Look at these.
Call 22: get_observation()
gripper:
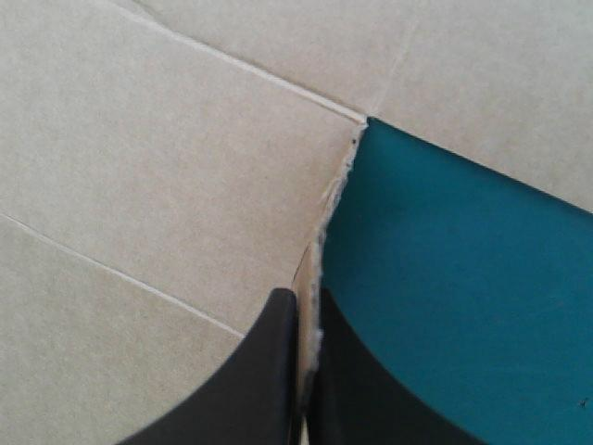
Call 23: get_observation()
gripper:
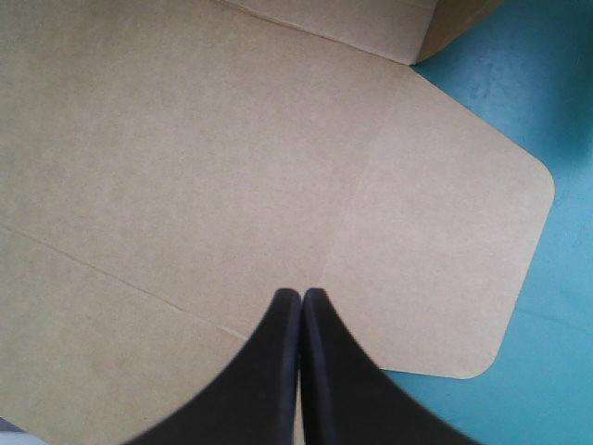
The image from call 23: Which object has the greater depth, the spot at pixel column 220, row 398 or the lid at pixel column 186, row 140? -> the lid at pixel column 186, row 140
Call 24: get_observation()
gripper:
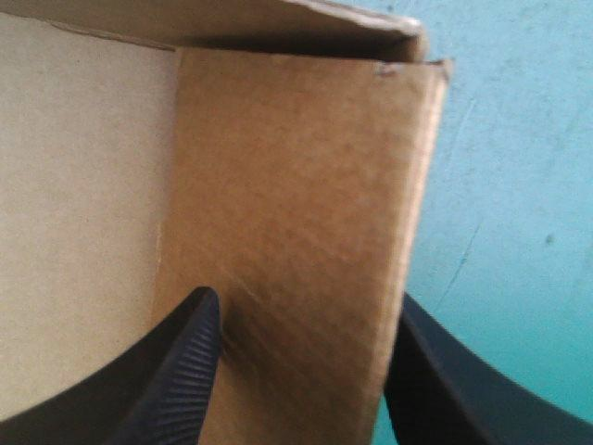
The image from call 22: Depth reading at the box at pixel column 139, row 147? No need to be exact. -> roughly 163 mm
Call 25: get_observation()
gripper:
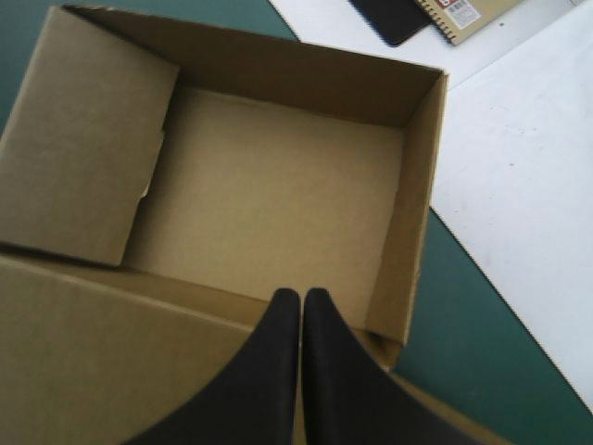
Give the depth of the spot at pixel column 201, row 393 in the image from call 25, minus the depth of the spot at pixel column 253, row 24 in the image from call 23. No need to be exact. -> -209 mm
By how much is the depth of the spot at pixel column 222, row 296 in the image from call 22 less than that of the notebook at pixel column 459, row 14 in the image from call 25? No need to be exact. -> 244 mm
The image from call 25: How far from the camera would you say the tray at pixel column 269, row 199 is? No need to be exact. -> roughly 374 mm
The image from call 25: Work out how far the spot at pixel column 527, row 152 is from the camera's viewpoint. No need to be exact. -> roughly 393 mm
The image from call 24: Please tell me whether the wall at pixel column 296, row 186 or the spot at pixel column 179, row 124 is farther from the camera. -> the spot at pixel column 179, row 124
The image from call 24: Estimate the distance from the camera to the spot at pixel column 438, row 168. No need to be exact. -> roughly 184 mm
